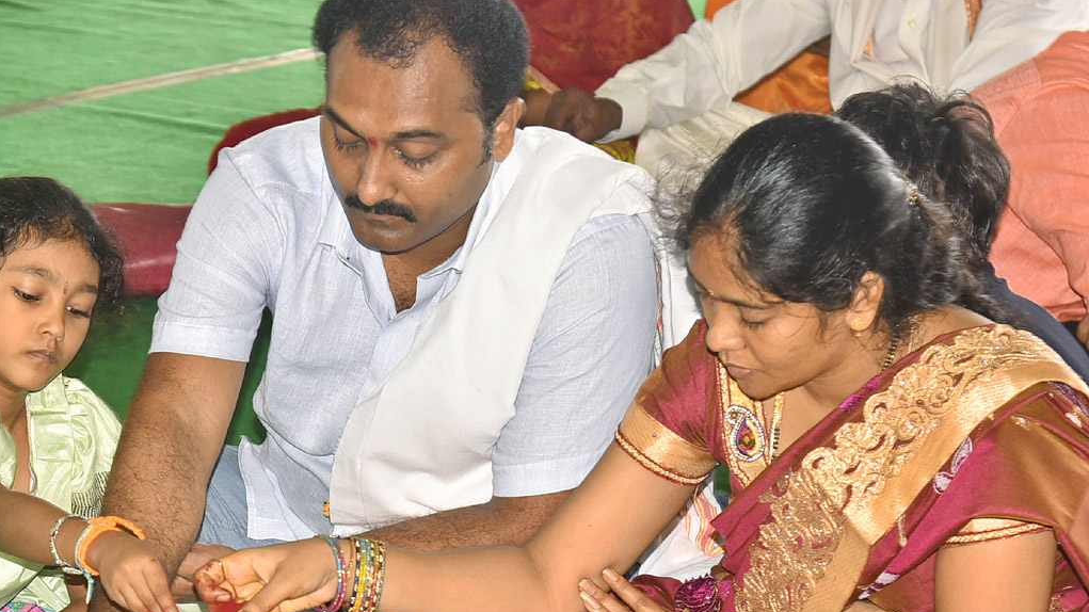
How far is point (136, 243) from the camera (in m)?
3.412
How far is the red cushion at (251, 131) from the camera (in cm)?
369.3
